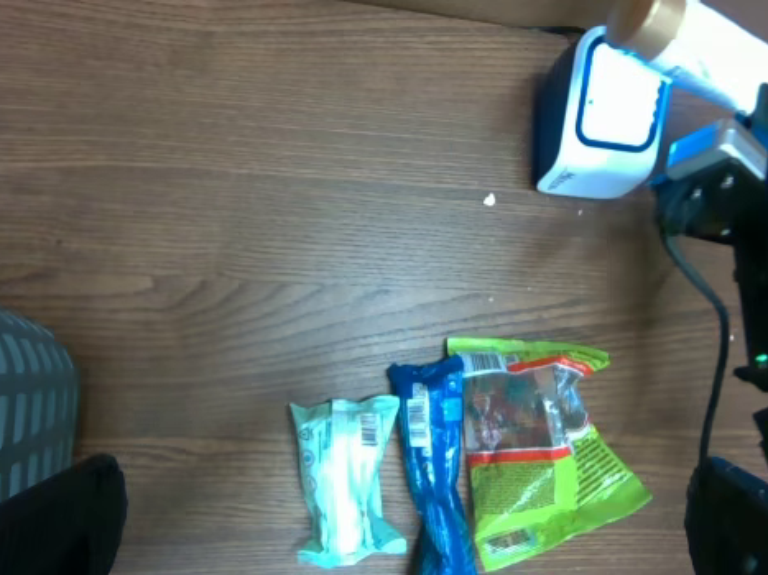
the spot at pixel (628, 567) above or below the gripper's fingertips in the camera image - Below.
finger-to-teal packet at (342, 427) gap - 31.1 cm.
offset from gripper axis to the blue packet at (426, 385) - 2.2 cm right; 17.7 cm down.
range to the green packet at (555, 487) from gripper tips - 36.5 cm.
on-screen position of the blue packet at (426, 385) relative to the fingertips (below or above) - Above.
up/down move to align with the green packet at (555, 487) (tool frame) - 24.6 cm down.
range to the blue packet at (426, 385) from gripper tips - 33.1 cm.
